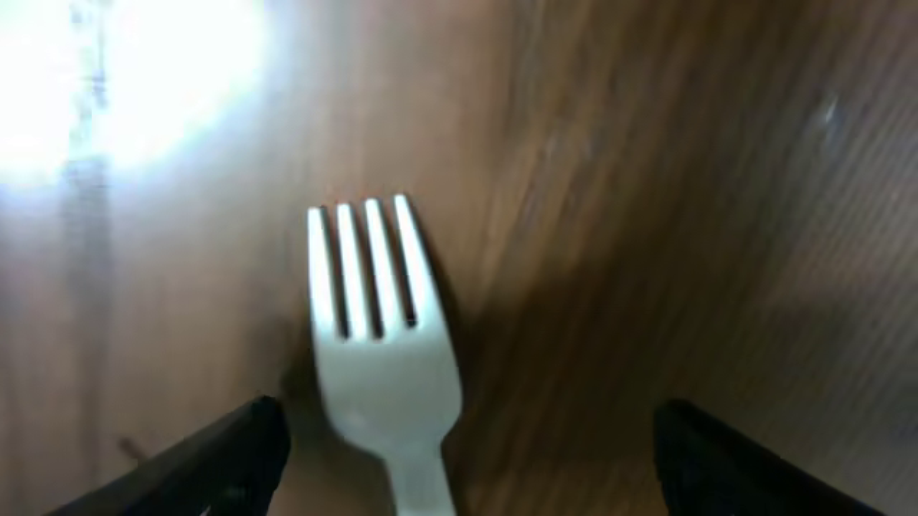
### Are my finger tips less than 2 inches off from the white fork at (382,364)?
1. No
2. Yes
2.

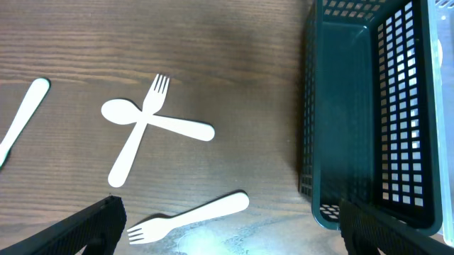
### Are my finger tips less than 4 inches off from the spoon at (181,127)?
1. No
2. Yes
1.

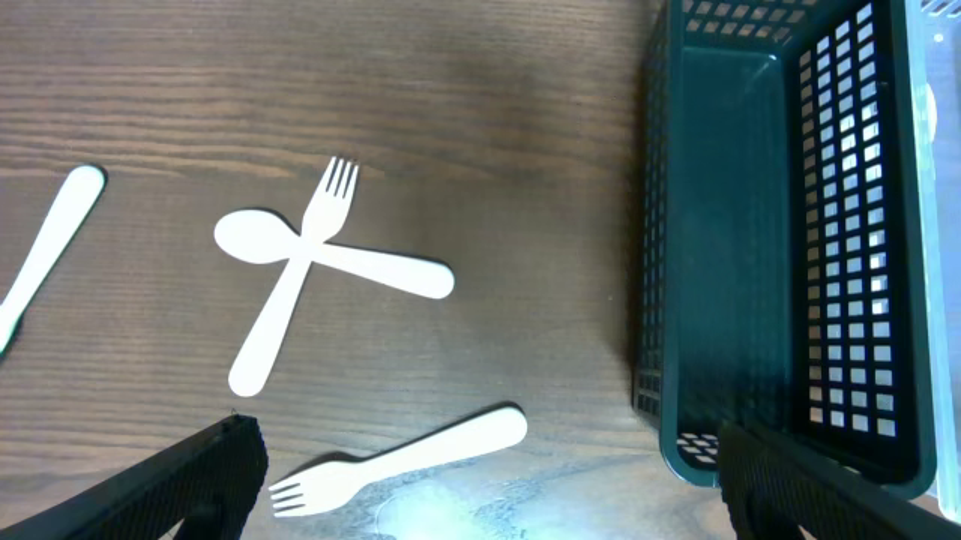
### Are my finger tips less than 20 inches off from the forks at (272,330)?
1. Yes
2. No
1.

